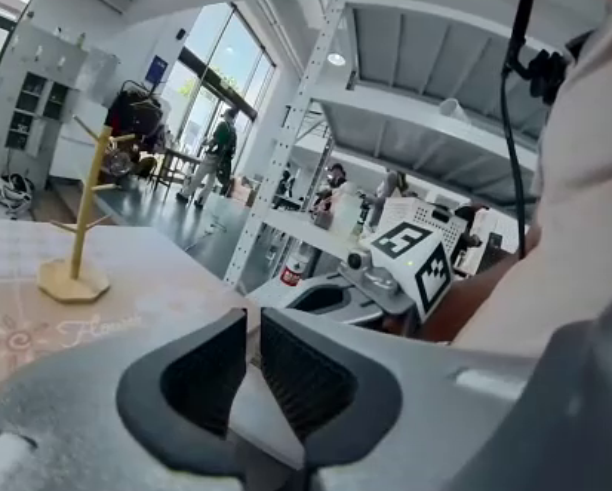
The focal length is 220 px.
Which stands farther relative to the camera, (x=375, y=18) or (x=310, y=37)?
(x=310, y=37)

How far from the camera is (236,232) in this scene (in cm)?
305.0

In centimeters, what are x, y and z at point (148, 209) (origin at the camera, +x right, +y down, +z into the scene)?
(-190.5, -37.8, 228.6)

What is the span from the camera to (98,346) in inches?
10.56

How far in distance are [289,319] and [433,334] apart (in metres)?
0.241

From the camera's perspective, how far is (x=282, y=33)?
354.3cm

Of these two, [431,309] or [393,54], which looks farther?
[393,54]

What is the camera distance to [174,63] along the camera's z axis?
2469mm

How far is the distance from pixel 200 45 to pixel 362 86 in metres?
3.908

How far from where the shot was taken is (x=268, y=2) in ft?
8.933

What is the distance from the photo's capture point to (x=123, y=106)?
1.949 metres

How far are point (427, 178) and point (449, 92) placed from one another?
1.510 feet

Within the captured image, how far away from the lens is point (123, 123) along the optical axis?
80.39 inches

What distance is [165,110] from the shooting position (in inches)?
106.45

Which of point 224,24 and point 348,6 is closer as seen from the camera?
point 348,6

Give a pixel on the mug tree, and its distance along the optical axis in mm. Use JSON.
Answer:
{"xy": [85, 226], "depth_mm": 309}

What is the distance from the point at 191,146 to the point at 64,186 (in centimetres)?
260.9

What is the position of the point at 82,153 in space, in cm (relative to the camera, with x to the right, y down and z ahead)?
(-269.5, -101.7, 172.1)
